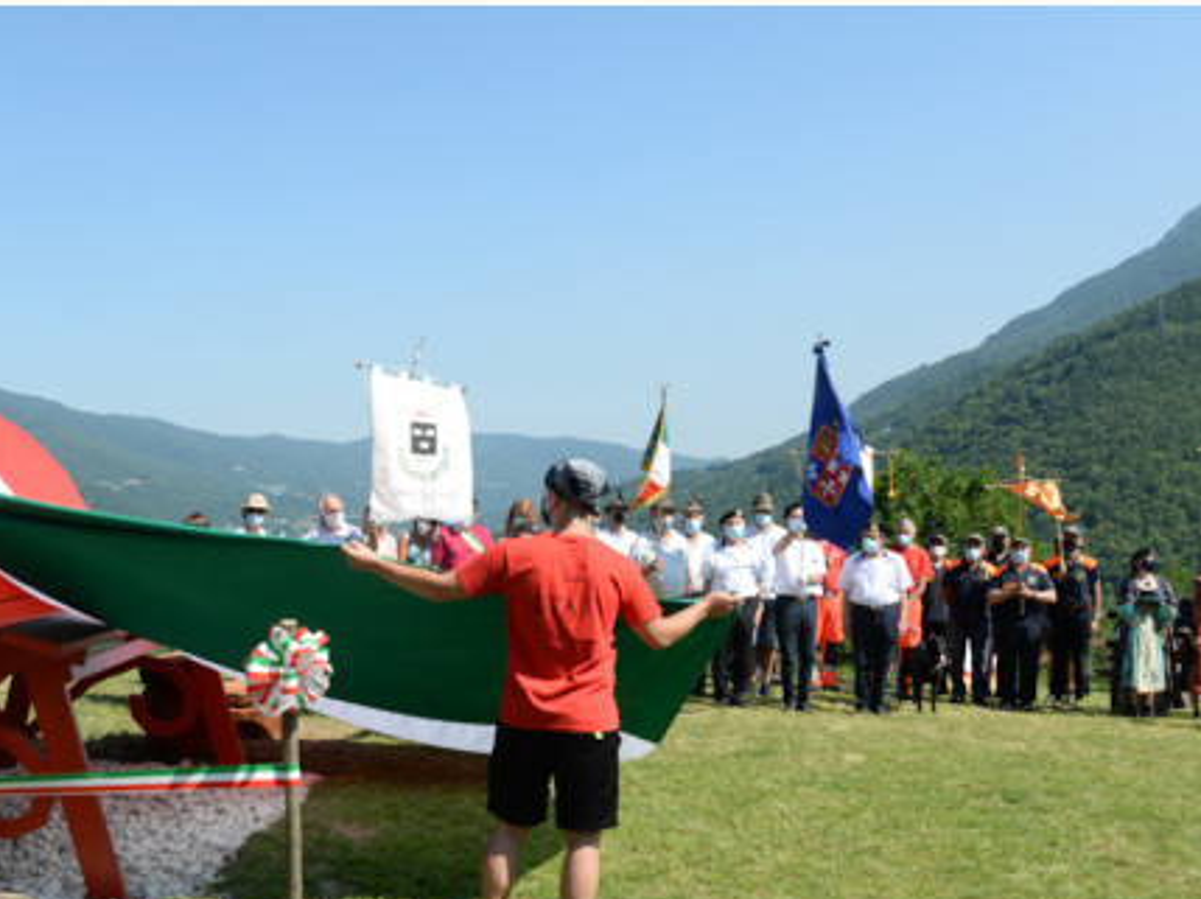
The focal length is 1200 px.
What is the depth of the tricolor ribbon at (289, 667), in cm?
329.3
